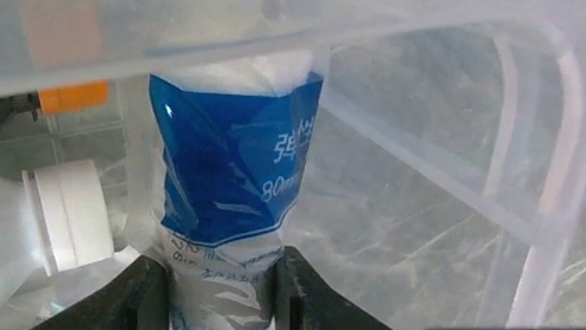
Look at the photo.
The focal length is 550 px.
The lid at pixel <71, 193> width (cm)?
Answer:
That'd be about 1.6 centimeters.
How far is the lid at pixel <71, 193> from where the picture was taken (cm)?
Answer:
It's about 14.2 centimeters away.
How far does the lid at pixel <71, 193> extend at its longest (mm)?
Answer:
27 millimeters end to end.
